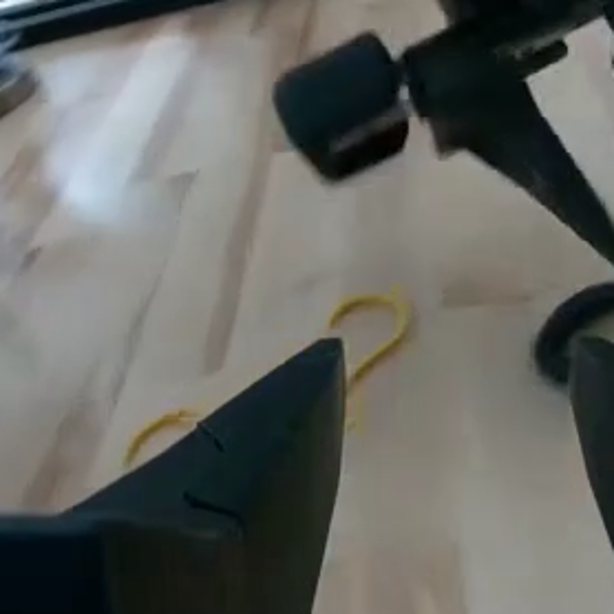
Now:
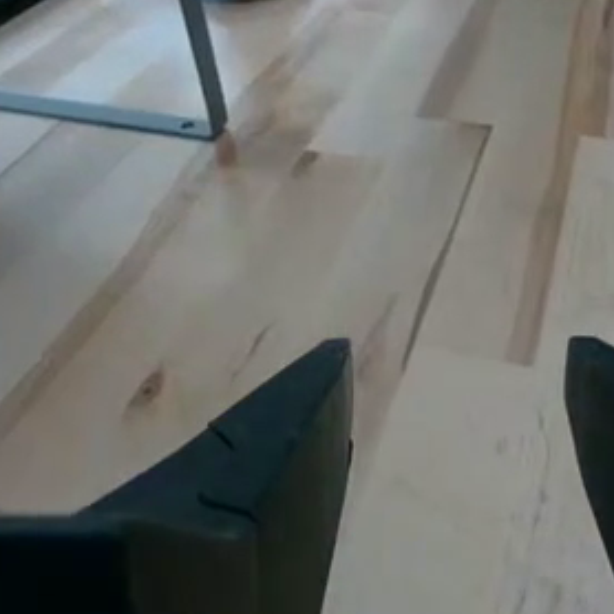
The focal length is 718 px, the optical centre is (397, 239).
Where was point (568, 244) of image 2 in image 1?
[257, 253]
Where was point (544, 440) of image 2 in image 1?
hidden
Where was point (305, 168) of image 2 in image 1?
[29, 264]
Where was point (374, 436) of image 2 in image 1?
[82, 479]
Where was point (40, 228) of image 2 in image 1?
out of view
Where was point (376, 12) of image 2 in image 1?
[98, 99]
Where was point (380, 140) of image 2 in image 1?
[98, 216]
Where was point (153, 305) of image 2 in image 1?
out of view
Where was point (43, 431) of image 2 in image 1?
out of view
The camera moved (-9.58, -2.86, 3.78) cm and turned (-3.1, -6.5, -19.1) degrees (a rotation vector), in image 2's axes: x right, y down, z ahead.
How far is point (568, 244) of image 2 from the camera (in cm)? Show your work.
In image 1: (257, 253)
Lens distortion: small
Without the rotation = (257, 253) rotated by (3.1, 6.5, 19.1) degrees = (348, 182)
Parallax in x = 348 - 568 = -220 px
Pixels from centre = 348 - 397 = -49 px
Depth = (focal length · move right - pixels from centre · move ahead) / parallax = (718 · (-9.58) - (-49) · 3.78) / (-220) = (-6878.44 - (-185.22)) / (-220) = -6693.22 / (-220) = 30.4 cm
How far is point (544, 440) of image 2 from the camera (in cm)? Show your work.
In image 1: hidden, so can't triangulate
Estimated depth ≈ 22.9 cm
